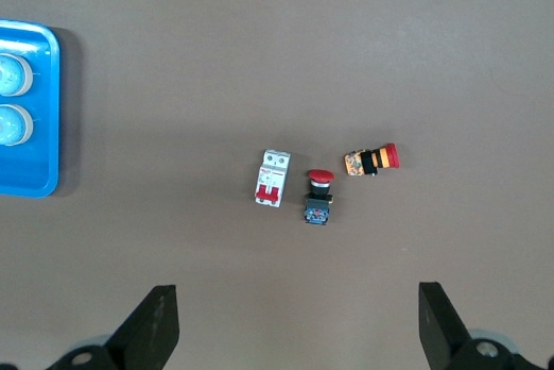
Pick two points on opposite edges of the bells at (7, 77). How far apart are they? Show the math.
Real size ≈ 6.1 cm
Endpoints: (7, 54), (7, 96)
Apparent size = 96 - 54 = 42 px
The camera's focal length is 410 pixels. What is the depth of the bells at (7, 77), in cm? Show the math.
Distance = focal length · real size / apparent size = 410 · 6.1 / 42 = 59.5 cm
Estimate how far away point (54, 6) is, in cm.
61.3
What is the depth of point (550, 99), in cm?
60.8
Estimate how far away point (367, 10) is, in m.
0.597
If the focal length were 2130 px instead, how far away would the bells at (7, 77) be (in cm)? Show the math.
Distance = focal length · real size / apparent size = 2130 · 6.1 / 42 = 309.4 cm
